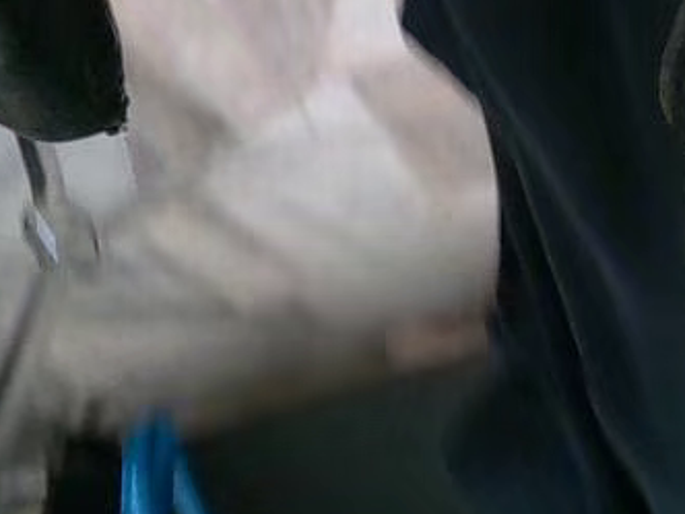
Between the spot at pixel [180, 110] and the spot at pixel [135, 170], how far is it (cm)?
approx. 12.6 cm
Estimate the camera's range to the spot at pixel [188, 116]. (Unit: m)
approx. 0.999 m
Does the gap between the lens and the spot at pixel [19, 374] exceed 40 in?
no
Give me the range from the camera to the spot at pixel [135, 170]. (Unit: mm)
approx. 1071 mm
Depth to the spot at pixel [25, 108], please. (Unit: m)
approx. 0.084 m
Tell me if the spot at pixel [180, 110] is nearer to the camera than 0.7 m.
no
